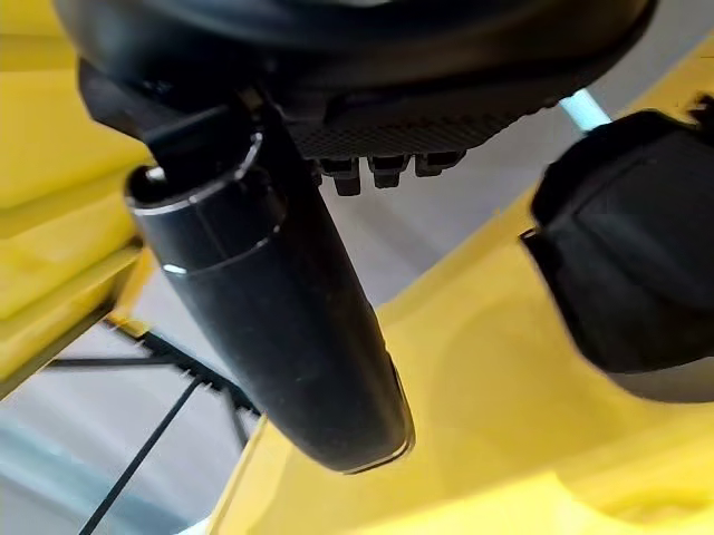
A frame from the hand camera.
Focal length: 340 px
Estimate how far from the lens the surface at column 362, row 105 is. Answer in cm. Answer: It's about 5.7cm away.
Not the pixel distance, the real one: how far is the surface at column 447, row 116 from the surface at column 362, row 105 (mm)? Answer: Approximately 16mm.
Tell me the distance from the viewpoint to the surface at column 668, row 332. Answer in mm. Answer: It's 153mm away.
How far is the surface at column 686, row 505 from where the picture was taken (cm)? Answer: 12.6cm or so.
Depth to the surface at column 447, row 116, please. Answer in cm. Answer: I'd say 6.2cm.
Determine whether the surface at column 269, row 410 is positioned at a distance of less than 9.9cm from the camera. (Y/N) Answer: Y.
